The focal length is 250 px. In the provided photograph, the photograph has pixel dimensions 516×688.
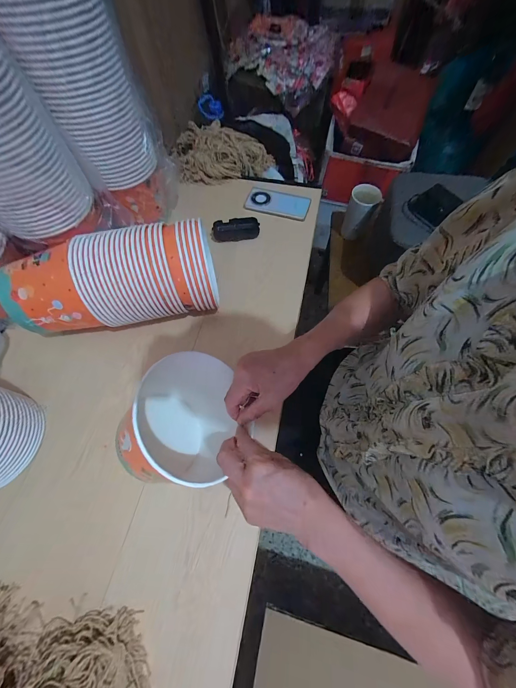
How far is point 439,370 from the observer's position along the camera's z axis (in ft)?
0.80

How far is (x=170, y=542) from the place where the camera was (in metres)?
0.47

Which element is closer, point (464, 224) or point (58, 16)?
point (464, 224)

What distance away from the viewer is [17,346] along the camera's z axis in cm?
51.6

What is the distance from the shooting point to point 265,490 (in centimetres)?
27.1

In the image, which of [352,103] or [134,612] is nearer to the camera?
[134,612]

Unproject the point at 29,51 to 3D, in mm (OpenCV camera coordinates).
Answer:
(-296, -379, 330)

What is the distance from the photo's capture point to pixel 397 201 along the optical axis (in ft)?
2.45

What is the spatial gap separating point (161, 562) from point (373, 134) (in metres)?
1.58

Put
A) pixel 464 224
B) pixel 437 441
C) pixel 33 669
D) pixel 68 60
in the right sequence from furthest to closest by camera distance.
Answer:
pixel 68 60 → pixel 33 669 → pixel 464 224 → pixel 437 441

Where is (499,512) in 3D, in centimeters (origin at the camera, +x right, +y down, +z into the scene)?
(17.6, 12.2, 18.5)

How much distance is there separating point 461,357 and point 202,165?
2.379 feet

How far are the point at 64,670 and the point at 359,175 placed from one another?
1544 millimetres

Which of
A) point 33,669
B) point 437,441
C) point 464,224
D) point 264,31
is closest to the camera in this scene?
point 437,441

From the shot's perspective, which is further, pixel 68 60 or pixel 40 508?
pixel 40 508

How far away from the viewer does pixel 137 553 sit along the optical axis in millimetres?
432

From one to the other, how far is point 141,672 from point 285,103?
1753 millimetres

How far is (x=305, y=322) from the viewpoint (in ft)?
4.20

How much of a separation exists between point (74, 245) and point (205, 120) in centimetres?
117.6

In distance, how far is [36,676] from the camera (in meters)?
0.30

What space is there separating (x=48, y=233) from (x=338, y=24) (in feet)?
7.02

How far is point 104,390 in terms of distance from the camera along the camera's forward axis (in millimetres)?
476

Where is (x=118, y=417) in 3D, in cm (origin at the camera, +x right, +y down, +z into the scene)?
(-25.0, 13.1, 45.3)
